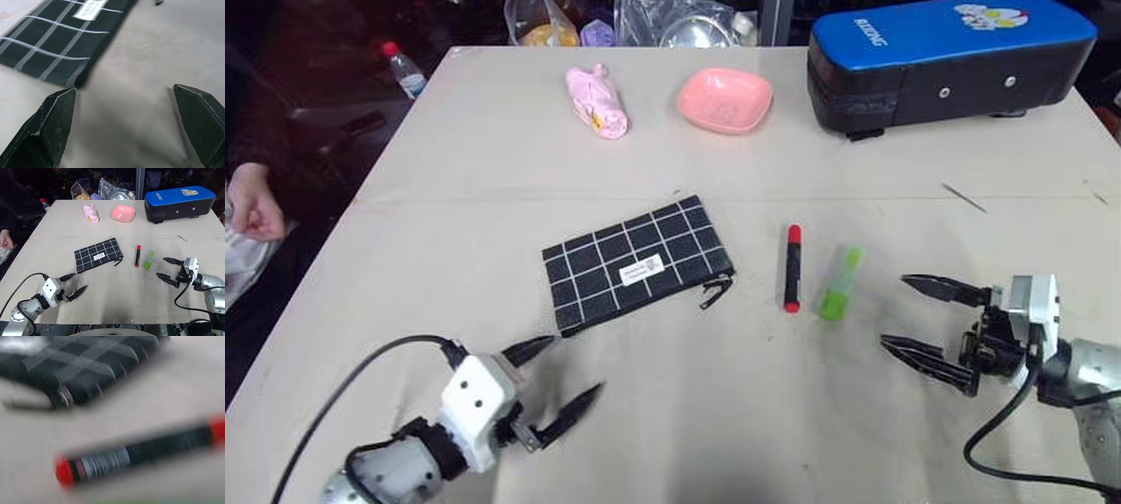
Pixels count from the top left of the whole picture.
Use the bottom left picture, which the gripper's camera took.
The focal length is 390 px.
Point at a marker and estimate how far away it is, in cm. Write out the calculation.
Pixel: (154, 450)
Edges: (150, 435), (157, 462)
Size in the image = sqrt((157 - 150)^2 + (462 - 435)^2) = 28 px
Real size: about 1.6 cm
Depth = focal length * real size / size in the image = 390 * 1.6 / 28 = 22.3 cm
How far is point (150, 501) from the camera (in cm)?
20.0
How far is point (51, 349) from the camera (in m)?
0.332
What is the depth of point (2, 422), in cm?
27.1
